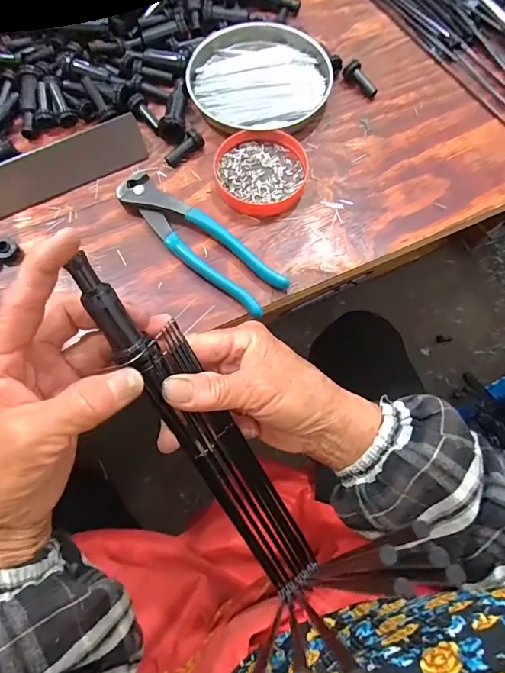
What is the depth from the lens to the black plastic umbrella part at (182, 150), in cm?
38.2
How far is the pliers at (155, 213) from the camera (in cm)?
35.3
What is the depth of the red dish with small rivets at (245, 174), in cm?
37.1
